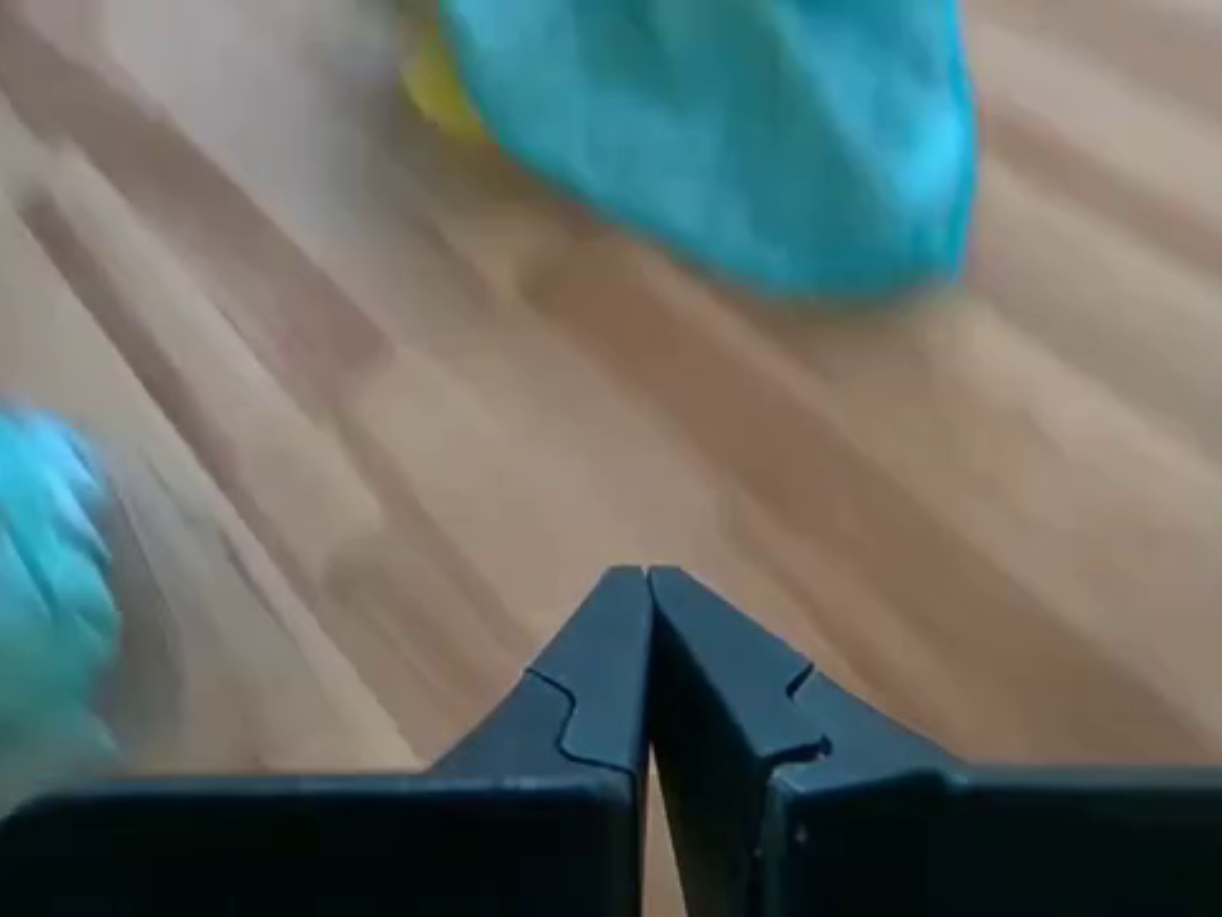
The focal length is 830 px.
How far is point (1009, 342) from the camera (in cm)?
24.9
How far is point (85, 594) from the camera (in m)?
0.271
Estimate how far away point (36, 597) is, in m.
0.248
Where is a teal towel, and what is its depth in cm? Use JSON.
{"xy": [754, 123], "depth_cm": 28.1}
